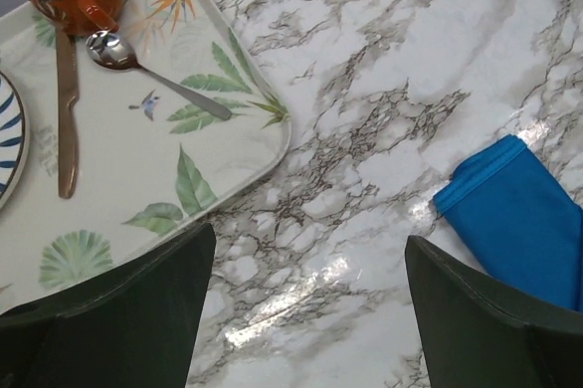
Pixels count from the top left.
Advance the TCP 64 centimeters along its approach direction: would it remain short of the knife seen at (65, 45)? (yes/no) No
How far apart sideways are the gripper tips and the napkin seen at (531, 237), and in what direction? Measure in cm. 17.3 right
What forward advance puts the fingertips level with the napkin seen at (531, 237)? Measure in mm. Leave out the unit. 90
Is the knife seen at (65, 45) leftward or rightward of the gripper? left
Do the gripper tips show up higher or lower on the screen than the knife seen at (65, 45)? Lower
